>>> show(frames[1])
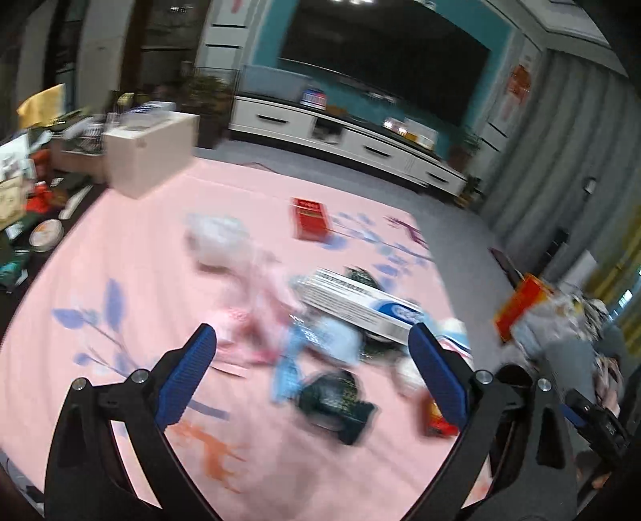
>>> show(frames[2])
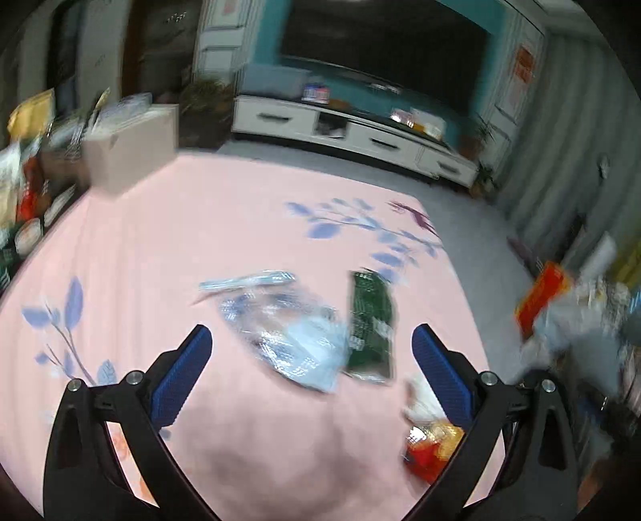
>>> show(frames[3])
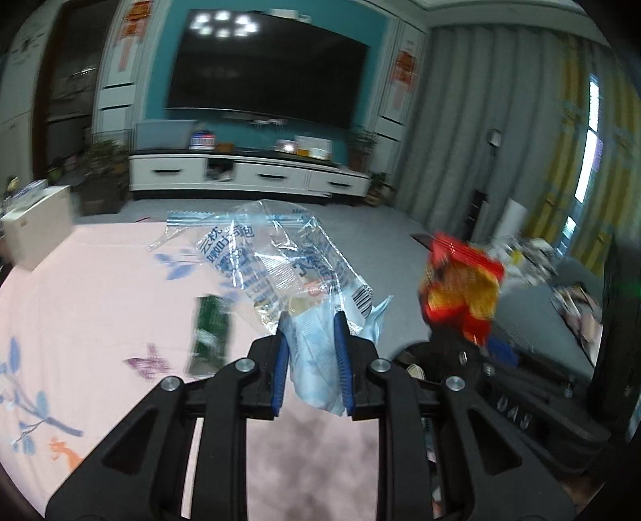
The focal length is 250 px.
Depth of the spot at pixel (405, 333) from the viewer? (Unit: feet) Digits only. 3.2
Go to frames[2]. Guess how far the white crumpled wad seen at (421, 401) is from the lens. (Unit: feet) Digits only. 0.6
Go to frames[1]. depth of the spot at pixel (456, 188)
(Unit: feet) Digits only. 6.4
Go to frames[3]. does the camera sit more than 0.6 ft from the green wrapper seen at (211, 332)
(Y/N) Y
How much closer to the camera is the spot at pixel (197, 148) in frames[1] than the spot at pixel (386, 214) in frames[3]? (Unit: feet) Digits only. 2.8
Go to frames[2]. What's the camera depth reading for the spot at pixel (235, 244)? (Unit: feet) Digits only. 1.0
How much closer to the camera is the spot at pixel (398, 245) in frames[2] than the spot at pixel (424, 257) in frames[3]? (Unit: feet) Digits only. 4.4
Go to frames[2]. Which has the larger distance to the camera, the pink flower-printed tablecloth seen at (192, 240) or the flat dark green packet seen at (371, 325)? pink flower-printed tablecloth
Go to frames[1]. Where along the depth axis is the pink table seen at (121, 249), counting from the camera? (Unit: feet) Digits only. 0.9
